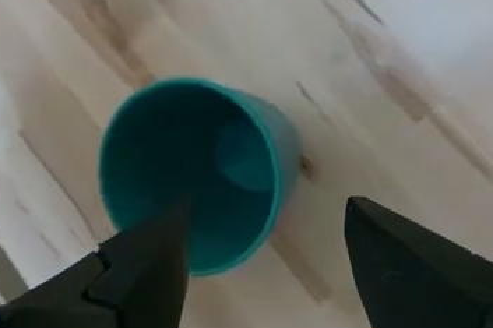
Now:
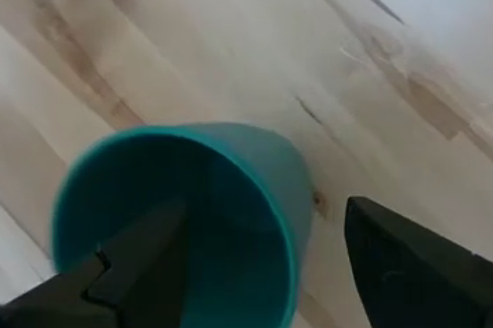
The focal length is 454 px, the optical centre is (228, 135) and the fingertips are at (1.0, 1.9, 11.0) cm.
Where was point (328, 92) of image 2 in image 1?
[321, 78]
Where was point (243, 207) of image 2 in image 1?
[244, 167]
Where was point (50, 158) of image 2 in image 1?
[86, 121]
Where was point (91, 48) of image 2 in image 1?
[129, 30]
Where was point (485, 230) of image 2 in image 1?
[441, 199]
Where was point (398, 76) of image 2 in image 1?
[377, 67]
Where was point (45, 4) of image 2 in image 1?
out of view
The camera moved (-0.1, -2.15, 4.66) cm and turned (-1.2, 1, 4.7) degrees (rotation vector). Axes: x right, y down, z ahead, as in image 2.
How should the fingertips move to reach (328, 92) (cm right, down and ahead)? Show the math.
Match in image 1: (321, 78)
Lens distortion: small
Without the rotation = (321, 78) rotated by (1.2, -1, -4.7) degrees = (308, 61)
Parallax in y = 61 − 92 = -31 px
Pixels from centre = 61 − 135 = -74 px
Depth = (focal length × move down − pixels from centre × move ahead) / parallax = (454 × (-2.15) − (-74) × 4.66) / (-31) = (-976.1 − (-344.84)) / (-31) = -631.26 / (-31) = 20.4 cm
Right of the camera = (x − centre x) × depth / focal length = (328 − 228) × 20.4 / 454 = 4.5 cm
Down from the camera = (y − centre y) × depth / focal length = (92 − 135) × 20.4 / 454 = -1.9 cm
Offset = (right, down, depth) − fingertips = (4.5, -1.9, 20.4) − (1.0, 1.9, 11.0) = (3.5, -3.8, 9.4) cm
Between the fingers? no
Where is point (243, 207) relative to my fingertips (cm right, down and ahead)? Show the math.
Match in image 1: (244, 167)
Lens distortion: small
Without the rotation = (244, 167) rotated by (1.2, -1, -4.7) degrees = (238, 156)
Parallax in y = 156 − 207 = -51 px
Pixels from centre = 156 − 135 = 21 px
Depth = (focal length × move down − pixels from centre × move ahead) / parallax = (454 × (-2.15) − 21 × 4.66) / (-51) = (-976.1 − 97.86) / (-51) = -1073.96 / (-51) = 21.1 cm
Right of the camera = (x − centre x) × depth / focal length = (243 − 228) × 21.1 / 454 = 0.7 cm
Down from the camera = (y − centre y) × depth / focal length = (207 − 135) × 21.1 / 454 = 3.3 cm
Offset = (right, down, depth) − fingertips = (0.7, 3.3, 21.1) − (1.0, 1.9, 11.0) = (-0.3, 1.4, 10.1) cm
Between the fingers? no
